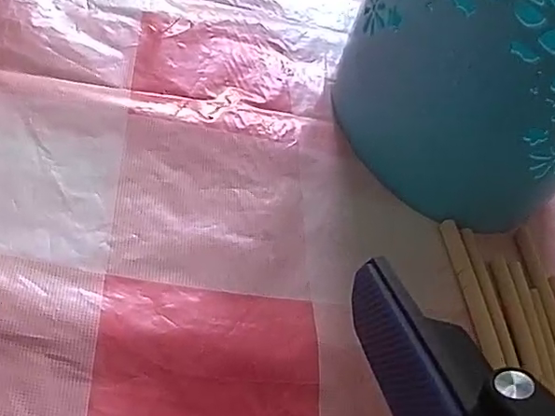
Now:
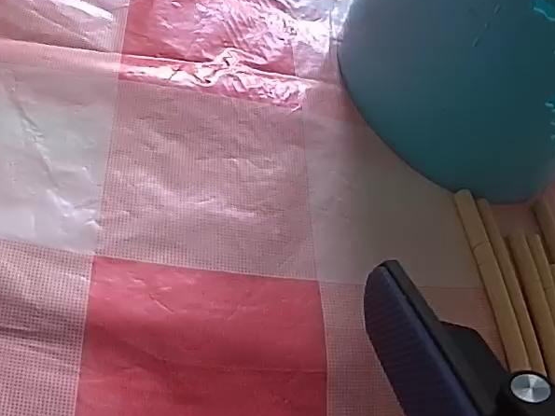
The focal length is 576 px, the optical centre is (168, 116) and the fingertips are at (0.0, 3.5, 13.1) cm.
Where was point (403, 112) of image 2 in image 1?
[392, 147]
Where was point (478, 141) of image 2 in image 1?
[461, 173]
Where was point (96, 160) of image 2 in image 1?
[107, 188]
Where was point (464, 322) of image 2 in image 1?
[448, 319]
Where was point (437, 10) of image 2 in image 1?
[423, 53]
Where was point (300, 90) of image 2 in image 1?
[296, 126]
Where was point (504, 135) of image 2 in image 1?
[485, 168]
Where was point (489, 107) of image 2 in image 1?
[470, 142]
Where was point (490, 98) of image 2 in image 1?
[471, 133]
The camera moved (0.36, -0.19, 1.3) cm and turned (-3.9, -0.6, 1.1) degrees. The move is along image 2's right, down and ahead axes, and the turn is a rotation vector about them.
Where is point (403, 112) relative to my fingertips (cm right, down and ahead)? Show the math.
Same point in image 1: (392, 147)
Lens distortion: too large to triangulate
Depth by eye ≈ 16.4 cm
Right of the camera ≈ 7.1 cm
Down from the camera ≈ -0.1 cm
Offset = (right, down, depth) - fingertips = (7.1, -0.1, 16.4) - (0.0, 3.5, 13.1) = (7.1, -3.6, 3.3) cm
Would the fingertips close on that exact spot? no
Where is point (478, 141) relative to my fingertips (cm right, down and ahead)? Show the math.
Same point in image 1: (461, 173)
Lens distortion: too large to triangulate
Depth by eye ≈ 14.9 cm
Right of the camera ≈ 9.0 cm
Down from the camera ≈ 0.7 cm
Offset = (right, down, depth) - fingertips = (9.0, 0.7, 14.9) - (0.0, 3.5, 13.1) = (9.0, -2.8, 1.8) cm
Would the fingertips close on that exact spot? no
